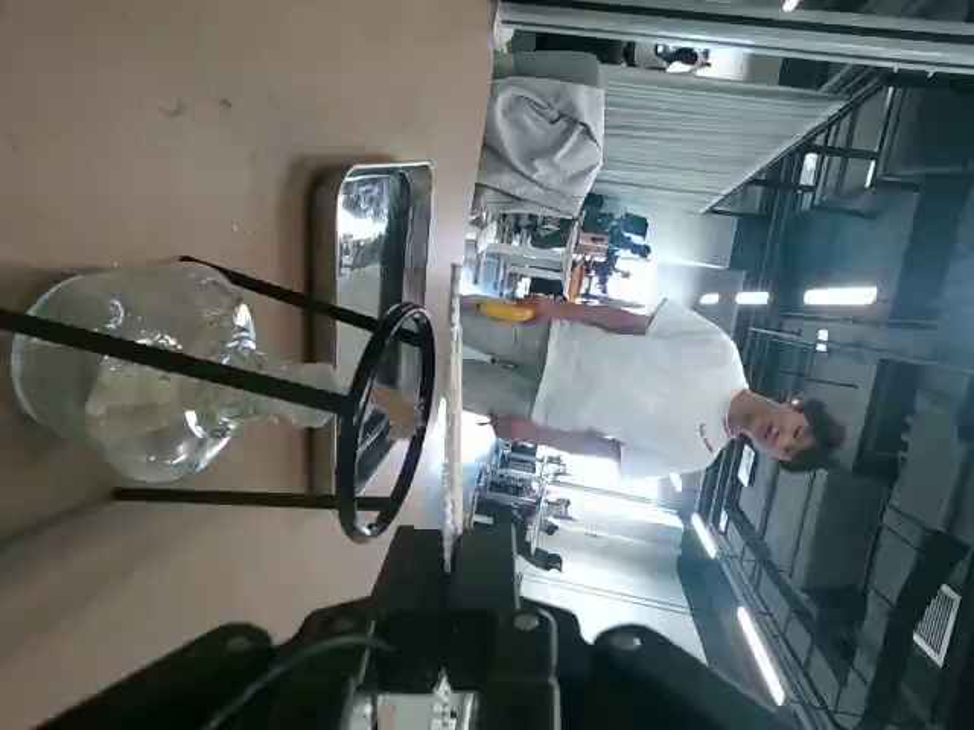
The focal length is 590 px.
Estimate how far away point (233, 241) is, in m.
0.297
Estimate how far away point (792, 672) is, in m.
4.772
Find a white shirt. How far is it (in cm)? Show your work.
Position in the image: (658, 388)
Opposite edges: (547, 356), (726, 414)
Apparent span = sqrt((726 - 547)^2 + (414 - 356)^2) = 188 px
True span ≈ 56.3 cm
Distance = focal length * true span / apparent span = 590 * 56.3 / 188 = 176.7 cm
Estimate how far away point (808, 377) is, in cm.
536.1
